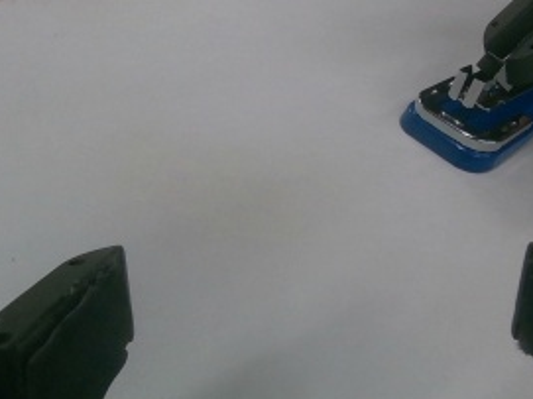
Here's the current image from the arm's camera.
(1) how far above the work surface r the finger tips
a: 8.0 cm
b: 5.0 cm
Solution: b: 5.0 cm
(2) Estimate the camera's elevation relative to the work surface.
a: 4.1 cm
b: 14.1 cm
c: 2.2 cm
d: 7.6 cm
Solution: b: 14.1 cm
